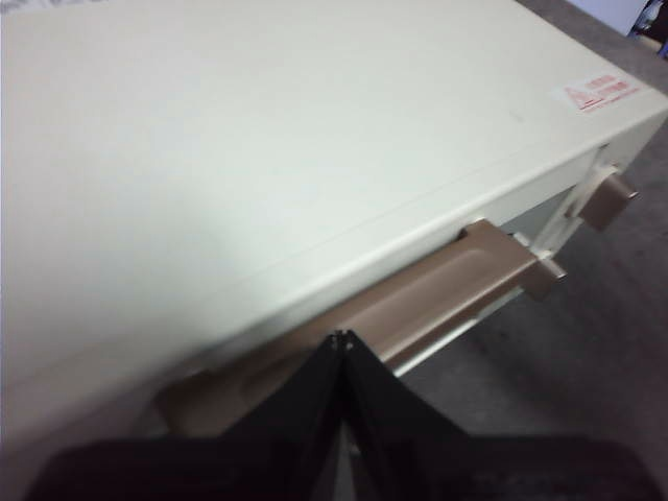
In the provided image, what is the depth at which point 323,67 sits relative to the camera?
22.4 cm

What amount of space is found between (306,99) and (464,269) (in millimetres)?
100

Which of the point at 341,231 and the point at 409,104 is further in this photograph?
the point at 409,104

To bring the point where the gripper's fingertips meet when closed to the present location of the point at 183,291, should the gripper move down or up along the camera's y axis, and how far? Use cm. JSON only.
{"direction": "up", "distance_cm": 1.8}

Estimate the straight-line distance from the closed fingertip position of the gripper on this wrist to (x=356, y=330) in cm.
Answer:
2.8

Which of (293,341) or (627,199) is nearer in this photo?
(293,341)

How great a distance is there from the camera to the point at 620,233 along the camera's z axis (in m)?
0.48

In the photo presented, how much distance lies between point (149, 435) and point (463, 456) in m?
0.12

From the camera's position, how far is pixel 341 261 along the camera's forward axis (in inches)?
6.07

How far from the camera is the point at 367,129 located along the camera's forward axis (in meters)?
0.20

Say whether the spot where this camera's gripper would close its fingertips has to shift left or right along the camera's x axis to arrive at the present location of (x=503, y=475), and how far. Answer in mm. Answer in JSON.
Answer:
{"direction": "right", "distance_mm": 17}

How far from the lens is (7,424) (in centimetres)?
11.1

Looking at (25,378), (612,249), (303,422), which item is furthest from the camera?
(612,249)

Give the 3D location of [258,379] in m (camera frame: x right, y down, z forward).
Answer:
(-0.024, 0.037, 0.137)

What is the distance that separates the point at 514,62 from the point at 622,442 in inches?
10.90

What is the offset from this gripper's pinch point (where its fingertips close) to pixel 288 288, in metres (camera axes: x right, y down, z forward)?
(-0.017, -0.018, 0.022)

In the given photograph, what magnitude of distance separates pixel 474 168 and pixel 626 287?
329mm

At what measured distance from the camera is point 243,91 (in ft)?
0.67

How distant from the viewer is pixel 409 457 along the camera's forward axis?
0.185 ft

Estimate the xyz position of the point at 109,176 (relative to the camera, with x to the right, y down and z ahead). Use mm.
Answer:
(-79, -25, 162)

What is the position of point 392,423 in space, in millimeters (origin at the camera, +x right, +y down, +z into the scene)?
(9, 30, 83)

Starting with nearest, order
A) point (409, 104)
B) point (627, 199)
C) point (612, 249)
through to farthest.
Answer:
1. point (409, 104)
2. point (627, 199)
3. point (612, 249)

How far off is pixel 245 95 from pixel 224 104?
0.036ft

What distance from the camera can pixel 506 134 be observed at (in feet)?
0.69

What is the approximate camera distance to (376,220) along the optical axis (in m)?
0.17

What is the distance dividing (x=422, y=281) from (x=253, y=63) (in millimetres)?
129
